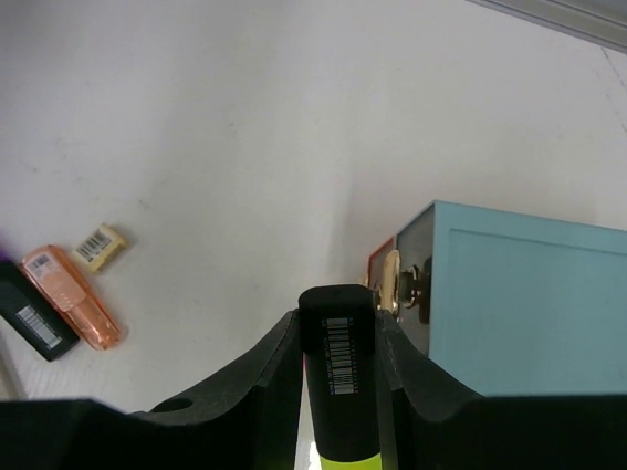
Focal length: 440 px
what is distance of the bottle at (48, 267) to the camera 11.7 inches.
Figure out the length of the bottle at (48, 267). 3.3 inches.
